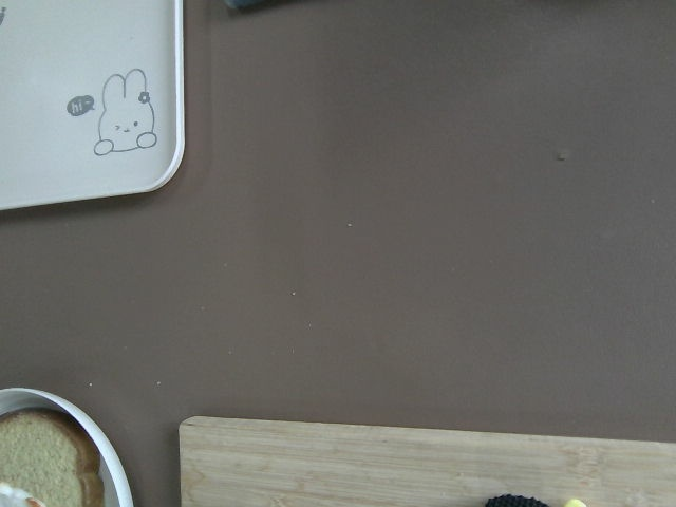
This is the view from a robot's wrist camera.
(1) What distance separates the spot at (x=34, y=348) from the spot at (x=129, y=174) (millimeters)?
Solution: 165
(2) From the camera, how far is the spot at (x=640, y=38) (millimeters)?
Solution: 268
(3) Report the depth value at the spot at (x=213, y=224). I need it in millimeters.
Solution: 348
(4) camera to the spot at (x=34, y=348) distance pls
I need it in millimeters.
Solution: 396
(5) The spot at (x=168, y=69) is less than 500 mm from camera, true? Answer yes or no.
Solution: Yes
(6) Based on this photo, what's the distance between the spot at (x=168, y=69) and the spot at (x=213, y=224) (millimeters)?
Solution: 125
